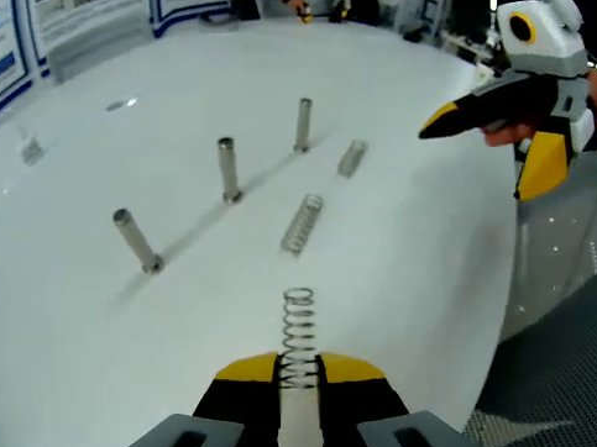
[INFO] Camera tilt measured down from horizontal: 51 degrees
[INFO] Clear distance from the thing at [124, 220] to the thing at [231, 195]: 7.1 centimetres
